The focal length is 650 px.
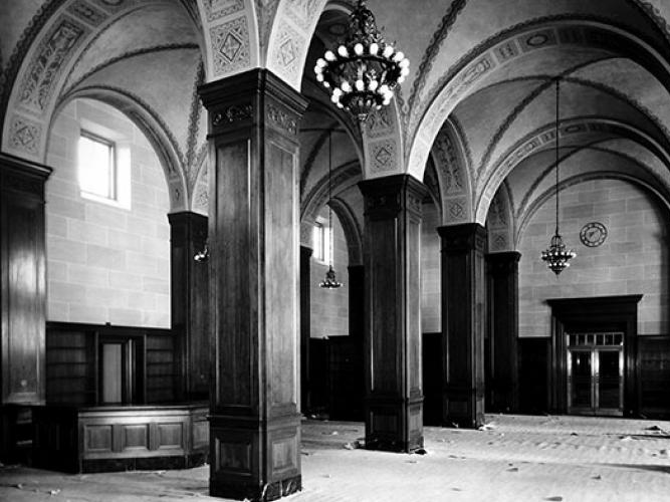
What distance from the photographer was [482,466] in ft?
30.7

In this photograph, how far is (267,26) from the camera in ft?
23.5

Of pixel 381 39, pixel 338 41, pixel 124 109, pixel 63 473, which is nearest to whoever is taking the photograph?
pixel 381 39

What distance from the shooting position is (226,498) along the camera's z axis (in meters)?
6.92

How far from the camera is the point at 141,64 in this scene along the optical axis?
11.7m

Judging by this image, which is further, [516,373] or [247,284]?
[516,373]

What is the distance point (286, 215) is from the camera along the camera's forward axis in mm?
7476

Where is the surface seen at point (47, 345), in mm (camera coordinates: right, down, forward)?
(-4902, 1619, 11084)

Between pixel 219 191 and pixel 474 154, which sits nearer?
pixel 219 191

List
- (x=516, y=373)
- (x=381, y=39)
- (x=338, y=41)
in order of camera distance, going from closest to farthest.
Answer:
(x=381, y=39) < (x=338, y=41) < (x=516, y=373)

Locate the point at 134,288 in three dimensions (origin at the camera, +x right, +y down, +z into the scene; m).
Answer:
(-4.08, 0.77, 13.22)

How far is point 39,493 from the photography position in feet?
24.5

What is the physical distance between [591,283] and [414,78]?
1106 cm

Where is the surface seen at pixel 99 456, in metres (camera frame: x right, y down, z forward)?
(-3.18, 2.78, 8.79)

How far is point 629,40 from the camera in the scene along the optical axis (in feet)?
31.9

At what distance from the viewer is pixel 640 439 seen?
13.4m

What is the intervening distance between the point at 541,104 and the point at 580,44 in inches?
129

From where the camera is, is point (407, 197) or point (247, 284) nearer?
point (247, 284)

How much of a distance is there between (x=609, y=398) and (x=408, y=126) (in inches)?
469

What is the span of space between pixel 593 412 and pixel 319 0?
1534cm

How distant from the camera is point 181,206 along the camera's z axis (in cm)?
1397

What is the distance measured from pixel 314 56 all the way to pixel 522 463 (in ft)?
24.2

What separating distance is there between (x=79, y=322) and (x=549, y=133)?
1092cm
